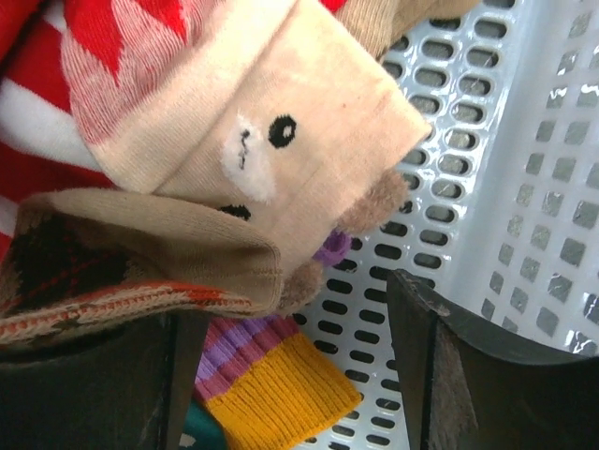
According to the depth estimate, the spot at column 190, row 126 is 98 mm from the camera.
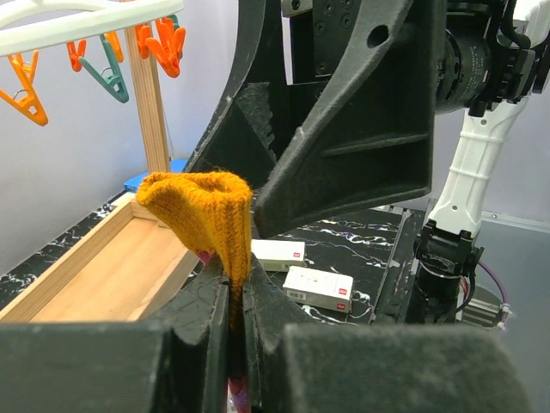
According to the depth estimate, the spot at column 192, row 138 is 1095 mm from the camera.
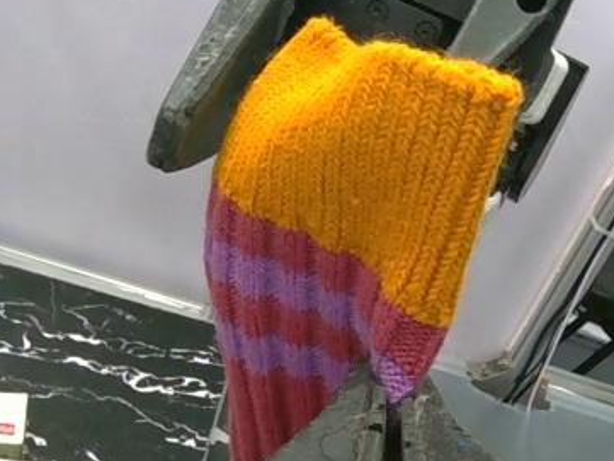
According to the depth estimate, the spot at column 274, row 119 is 134 mm from the camera.
